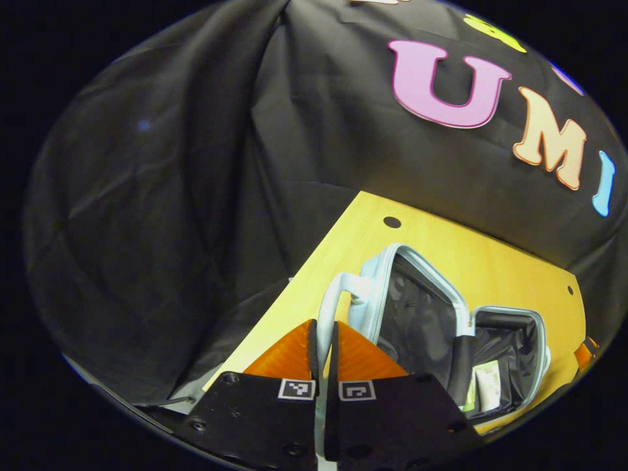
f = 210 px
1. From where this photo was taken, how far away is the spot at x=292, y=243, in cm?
85.6 centimeters
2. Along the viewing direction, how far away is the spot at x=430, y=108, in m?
0.379 meters
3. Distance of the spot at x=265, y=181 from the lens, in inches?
26.8 inches
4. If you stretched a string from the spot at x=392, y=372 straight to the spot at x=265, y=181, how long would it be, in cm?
70.0 centimeters
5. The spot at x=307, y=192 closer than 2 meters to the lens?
yes
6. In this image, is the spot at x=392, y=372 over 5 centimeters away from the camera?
yes
